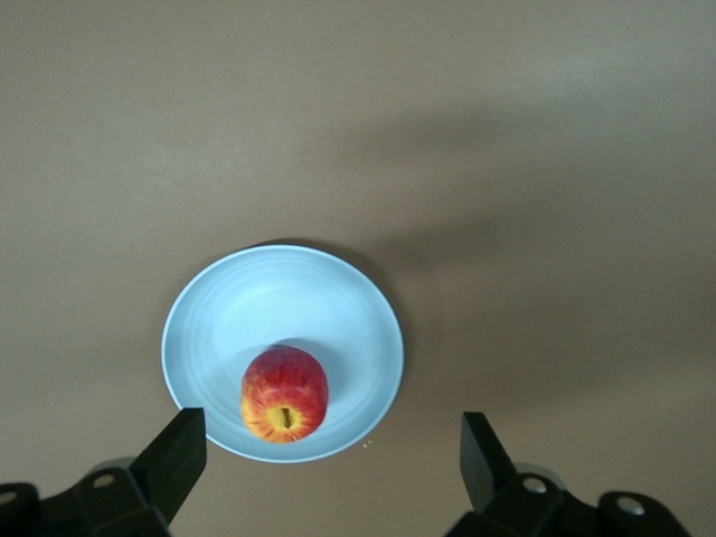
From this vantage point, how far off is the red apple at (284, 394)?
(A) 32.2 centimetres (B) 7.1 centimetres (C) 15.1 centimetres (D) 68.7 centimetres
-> A
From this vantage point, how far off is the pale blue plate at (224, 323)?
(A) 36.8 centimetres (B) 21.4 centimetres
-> A
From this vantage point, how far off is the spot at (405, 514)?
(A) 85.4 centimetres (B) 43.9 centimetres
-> B
